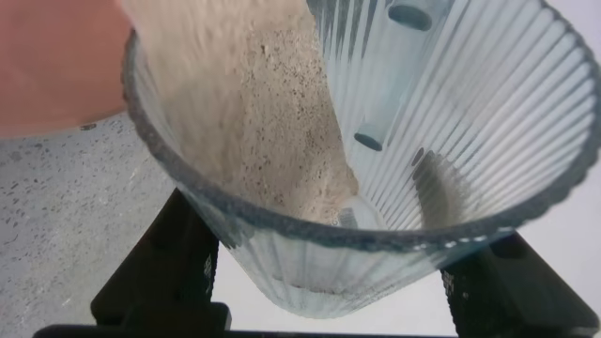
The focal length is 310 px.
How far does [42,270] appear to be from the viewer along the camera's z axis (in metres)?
0.225

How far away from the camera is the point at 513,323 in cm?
6.6

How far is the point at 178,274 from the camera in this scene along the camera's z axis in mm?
71

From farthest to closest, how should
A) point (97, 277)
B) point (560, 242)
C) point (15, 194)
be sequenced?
point (560, 242)
point (97, 277)
point (15, 194)

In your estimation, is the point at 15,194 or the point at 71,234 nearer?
the point at 15,194

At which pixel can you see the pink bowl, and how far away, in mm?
(56, 65), 76 mm

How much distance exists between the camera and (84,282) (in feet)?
0.986

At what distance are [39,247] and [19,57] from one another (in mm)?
192

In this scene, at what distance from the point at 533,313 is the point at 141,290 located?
8.5 centimetres

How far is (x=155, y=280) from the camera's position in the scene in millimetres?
69

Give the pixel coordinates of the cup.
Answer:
[451,141]

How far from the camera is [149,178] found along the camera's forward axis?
0.290 meters

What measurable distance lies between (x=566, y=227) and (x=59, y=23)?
54.0cm

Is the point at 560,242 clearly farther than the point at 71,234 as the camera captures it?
Yes

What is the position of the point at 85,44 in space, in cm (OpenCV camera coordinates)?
(-5.9, -3.5, 8.4)

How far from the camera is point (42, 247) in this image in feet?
0.684

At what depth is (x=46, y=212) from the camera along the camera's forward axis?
191 mm

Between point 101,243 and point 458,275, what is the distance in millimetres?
305

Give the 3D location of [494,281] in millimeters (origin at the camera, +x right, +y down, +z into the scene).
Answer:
(47, 26, 72)
